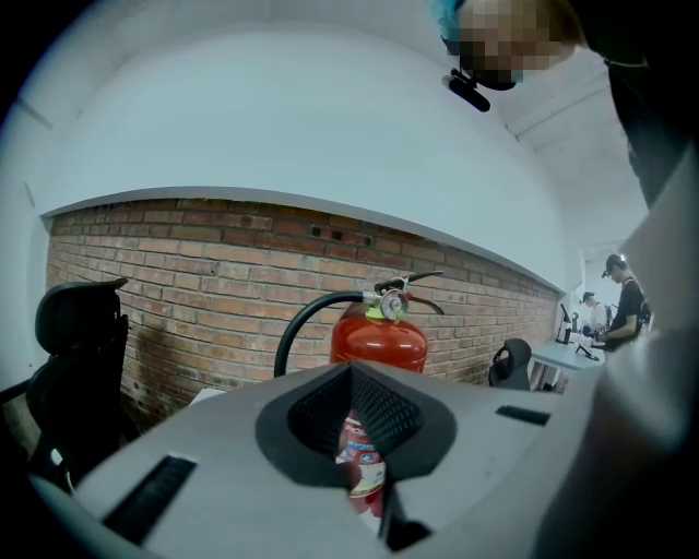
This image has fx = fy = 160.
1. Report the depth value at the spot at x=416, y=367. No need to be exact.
17 centimeters
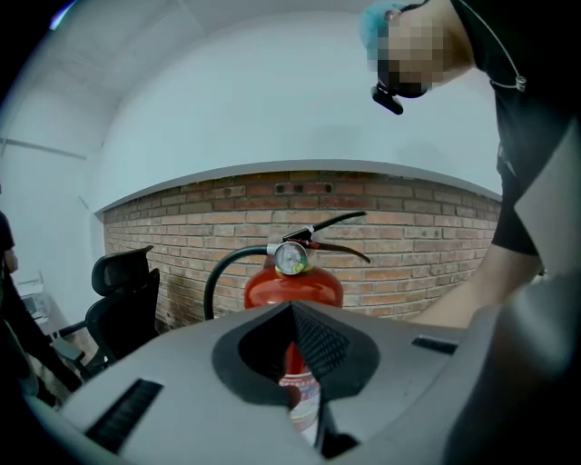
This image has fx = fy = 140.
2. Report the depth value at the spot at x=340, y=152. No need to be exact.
37 centimeters
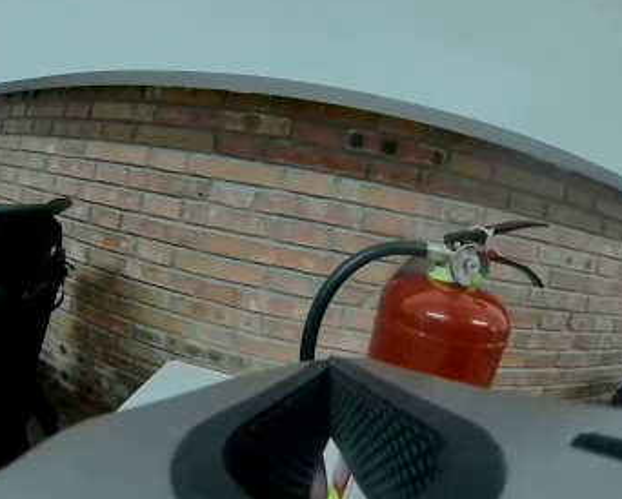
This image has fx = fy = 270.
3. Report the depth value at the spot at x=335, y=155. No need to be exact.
59 centimeters
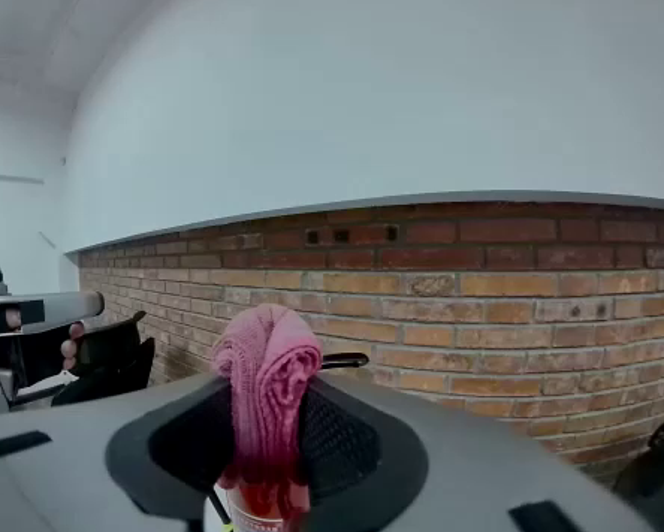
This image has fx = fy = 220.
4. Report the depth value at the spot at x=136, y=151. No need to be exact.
61 centimeters
